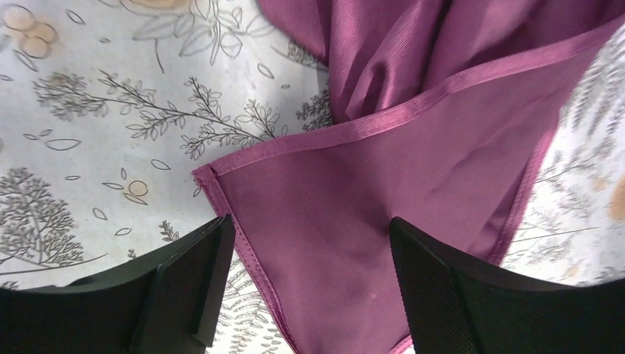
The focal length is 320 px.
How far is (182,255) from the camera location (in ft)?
0.309

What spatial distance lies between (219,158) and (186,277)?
6.3cm

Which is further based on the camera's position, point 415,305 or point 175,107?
point 175,107

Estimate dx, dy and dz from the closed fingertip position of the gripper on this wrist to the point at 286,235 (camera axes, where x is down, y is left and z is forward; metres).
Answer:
(0.009, 0.012, 0.008)

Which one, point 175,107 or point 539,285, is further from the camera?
point 175,107

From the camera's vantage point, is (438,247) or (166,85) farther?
(166,85)

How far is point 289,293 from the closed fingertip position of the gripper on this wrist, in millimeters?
48

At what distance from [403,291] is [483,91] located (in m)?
0.096

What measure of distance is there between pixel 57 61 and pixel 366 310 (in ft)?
0.601

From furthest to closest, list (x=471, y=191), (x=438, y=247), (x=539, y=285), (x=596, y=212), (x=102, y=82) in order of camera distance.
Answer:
(x=596, y=212), (x=471, y=191), (x=102, y=82), (x=438, y=247), (x=539, y=285)

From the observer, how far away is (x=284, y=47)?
14.2 centimetres

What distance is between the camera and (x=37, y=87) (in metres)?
0.118

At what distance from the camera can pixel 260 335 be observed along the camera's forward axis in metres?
0.180

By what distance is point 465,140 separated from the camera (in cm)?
15.8

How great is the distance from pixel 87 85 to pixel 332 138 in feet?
0.326

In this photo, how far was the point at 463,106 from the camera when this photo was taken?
144 mm

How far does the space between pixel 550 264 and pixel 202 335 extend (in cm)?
27.0

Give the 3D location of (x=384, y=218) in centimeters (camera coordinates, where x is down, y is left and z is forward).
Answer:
(1.9, -3.5, 15.7)

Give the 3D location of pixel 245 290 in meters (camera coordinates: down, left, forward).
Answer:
(0.059, 0.037, 0.169)

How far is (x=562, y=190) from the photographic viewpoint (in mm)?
231

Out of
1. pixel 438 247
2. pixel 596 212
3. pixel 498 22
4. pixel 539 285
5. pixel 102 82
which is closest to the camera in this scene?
pixel 539 285

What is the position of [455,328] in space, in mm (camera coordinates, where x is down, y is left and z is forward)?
(37, -35, 78)

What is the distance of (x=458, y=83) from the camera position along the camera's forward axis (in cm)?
13.6

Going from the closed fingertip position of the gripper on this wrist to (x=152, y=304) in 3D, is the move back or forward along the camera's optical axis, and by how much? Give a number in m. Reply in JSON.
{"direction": "back", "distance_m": 0.074}

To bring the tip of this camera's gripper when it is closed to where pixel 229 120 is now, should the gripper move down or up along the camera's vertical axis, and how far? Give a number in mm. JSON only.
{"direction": "up", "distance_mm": 46}

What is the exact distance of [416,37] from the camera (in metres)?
0.135
